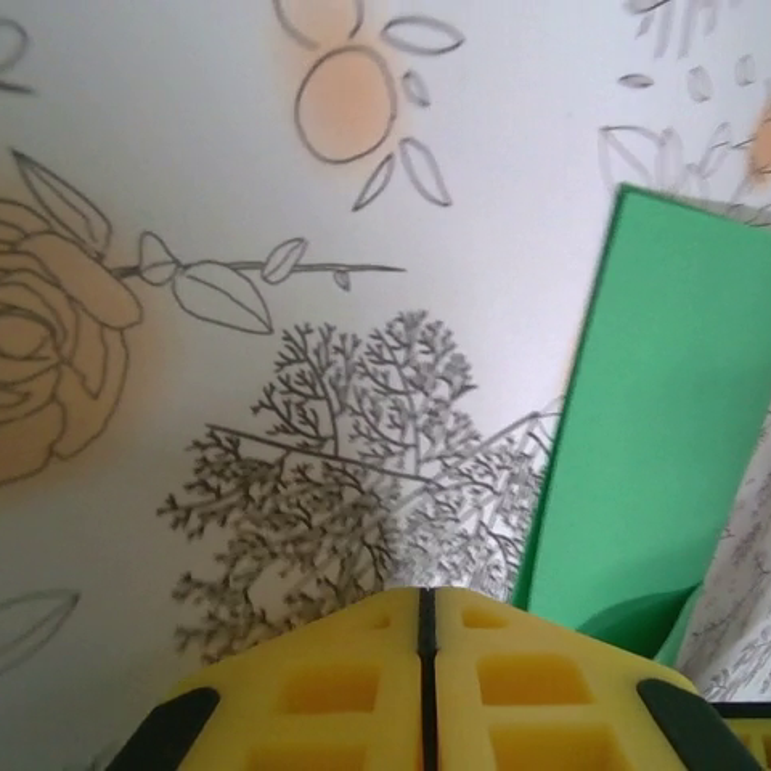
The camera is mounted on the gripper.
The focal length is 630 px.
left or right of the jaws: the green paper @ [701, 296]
The answer is right.
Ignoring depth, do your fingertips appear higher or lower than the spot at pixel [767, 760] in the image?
The fingertips are higher in the image.
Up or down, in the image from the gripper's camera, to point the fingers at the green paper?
Up, in the camera frame.
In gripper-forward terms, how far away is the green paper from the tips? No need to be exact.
About 6 cm, forward only.
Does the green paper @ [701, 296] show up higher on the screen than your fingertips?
Yes.
